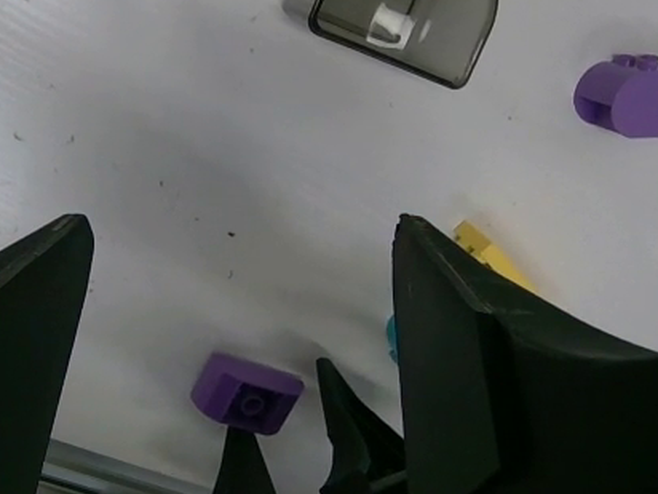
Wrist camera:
[request] If this photo were rotated 90 degrees clockwise, would the rounded purple lego near (642, 96) be above or below the small purple lego near (248, 389)?
[reply] Below
[request] If the small purple lego near (248, 389) were pushed directly away from the rounded purple lego near (642, 96), would it move to the right or left in the image?
[reply] Left
[request] If the items were listed from top to bottom as they appear in the image, would the small purple lego near (248, 389) come before the rounded purple lego near (642, 96)?
[reply] No
